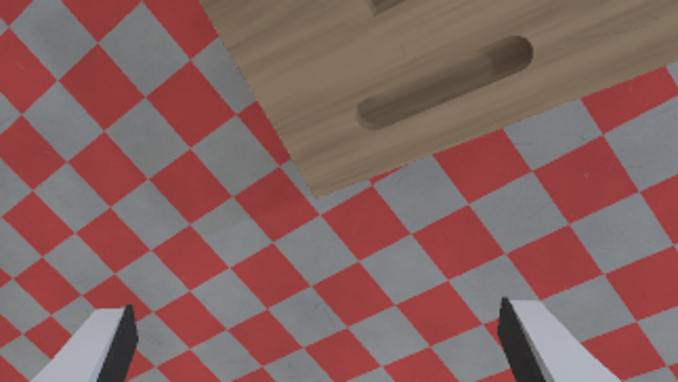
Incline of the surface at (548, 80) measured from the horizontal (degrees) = 0
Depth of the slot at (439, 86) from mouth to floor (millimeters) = 6
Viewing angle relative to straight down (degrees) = 31
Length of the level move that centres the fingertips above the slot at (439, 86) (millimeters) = 34
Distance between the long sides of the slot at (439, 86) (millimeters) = 13
